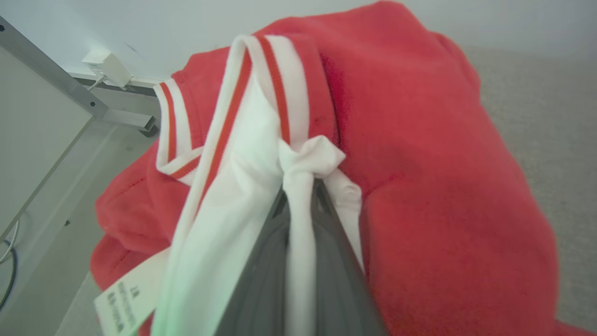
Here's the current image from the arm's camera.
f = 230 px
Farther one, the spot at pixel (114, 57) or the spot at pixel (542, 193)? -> The spot at pixel (114, 57)
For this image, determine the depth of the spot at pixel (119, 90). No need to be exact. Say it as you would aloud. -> Seventy-one centimetres
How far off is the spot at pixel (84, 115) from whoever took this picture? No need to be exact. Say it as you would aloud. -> Sixty-two centimetres
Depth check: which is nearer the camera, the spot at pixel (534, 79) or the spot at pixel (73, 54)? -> The spot at pixel (534, 79)
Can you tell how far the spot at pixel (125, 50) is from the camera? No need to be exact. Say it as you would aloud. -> Fifty-four centimetres
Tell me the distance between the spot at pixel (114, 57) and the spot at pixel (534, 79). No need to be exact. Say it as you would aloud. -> Eighty-three centimetres
